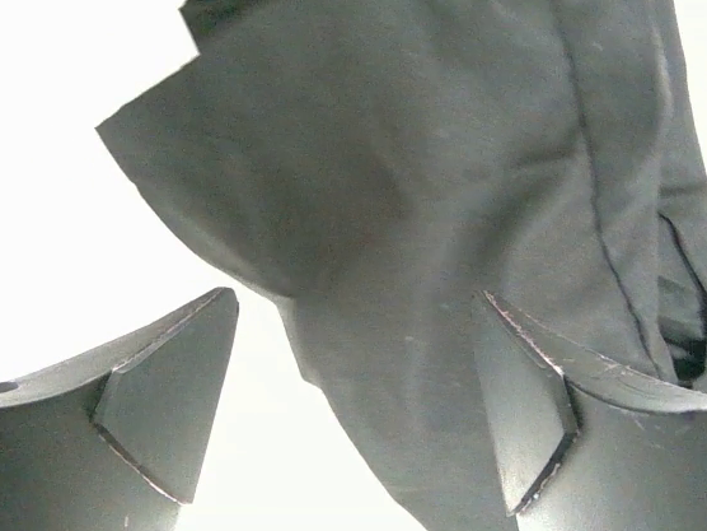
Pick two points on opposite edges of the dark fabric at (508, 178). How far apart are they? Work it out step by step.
True size ≈ 18.9 cm
Edges: (281, 310), (685, 76)
Size in pixels = √((685 − 281)² + (310 − 76)²) = 467 px
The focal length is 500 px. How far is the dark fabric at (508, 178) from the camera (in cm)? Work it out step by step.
Distance from the camera = focal length × true size ÷ size in pixels = 500 × 18.9 ÷ 467 = 20.2 cm
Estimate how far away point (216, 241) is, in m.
0.198
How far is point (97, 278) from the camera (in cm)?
24.3
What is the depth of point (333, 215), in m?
0.202
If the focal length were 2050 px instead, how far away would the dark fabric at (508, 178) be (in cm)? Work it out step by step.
Distance from the camera = focal length × true size ÷ size in pixels = 2050 × 18.9 ÷ 467 = 83.0 cm
